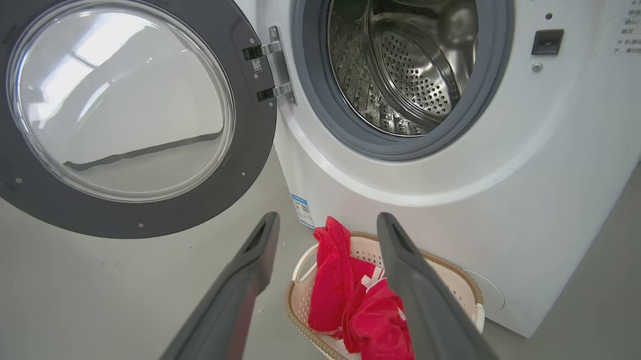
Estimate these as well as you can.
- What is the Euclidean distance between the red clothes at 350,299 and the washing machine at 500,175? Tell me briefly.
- About 0.336 m apart.
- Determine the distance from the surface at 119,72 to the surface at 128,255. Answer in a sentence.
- It's about 0.767 m.
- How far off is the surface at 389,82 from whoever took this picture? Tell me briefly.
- Estimated at 0.713 m.
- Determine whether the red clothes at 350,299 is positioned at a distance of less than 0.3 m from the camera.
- No
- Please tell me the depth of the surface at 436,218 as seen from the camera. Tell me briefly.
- Around 0.403 m.
